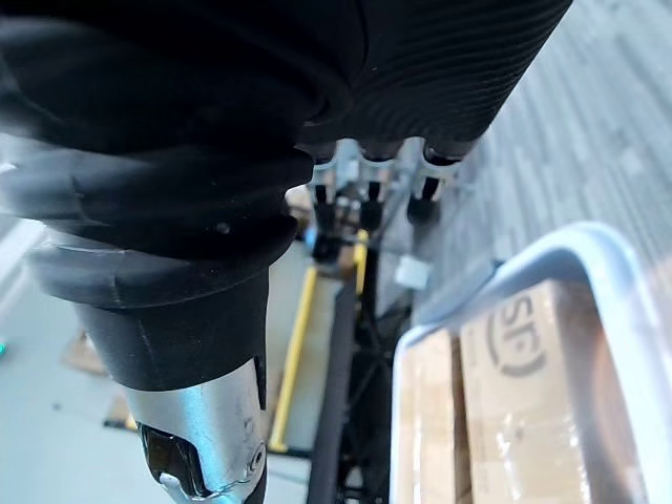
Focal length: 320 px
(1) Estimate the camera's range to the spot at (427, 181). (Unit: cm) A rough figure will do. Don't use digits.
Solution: thirteen centimetres
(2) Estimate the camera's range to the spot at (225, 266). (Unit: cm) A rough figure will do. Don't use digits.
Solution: six centimetres
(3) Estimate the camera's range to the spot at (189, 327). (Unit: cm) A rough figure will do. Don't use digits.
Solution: seven centimetres
